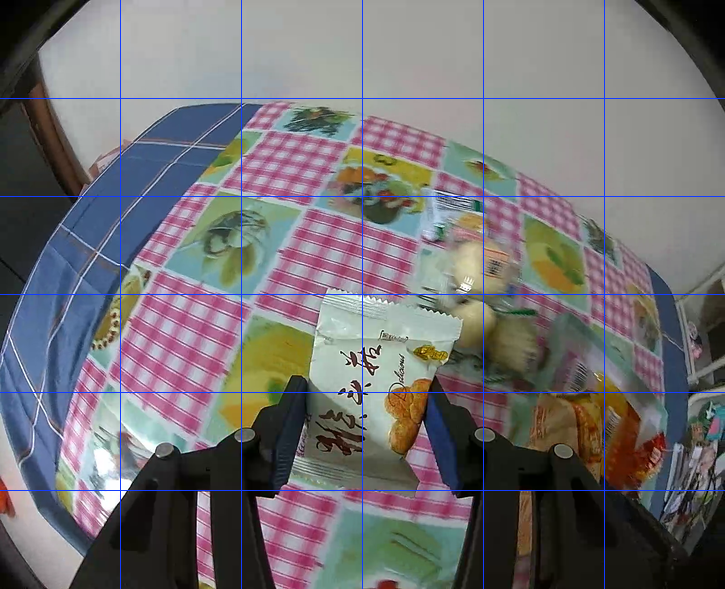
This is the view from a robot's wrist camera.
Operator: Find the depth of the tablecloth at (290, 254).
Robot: 25.9 centimeters
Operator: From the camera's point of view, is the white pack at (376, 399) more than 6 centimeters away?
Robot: yes
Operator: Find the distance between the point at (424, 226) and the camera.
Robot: 28.8 centimeters
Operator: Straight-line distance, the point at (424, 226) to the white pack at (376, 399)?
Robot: 23.3 centimeters
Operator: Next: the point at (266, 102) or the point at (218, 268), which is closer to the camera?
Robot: the point at (218, 268)
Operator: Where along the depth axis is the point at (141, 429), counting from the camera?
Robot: 17.2 centimeters
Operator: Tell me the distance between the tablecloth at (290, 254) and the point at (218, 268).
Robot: 7.4 centimeters
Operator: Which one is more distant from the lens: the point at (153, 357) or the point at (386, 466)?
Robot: the point at (153, 357)
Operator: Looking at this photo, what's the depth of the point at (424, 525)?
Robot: 17.2 centimeters
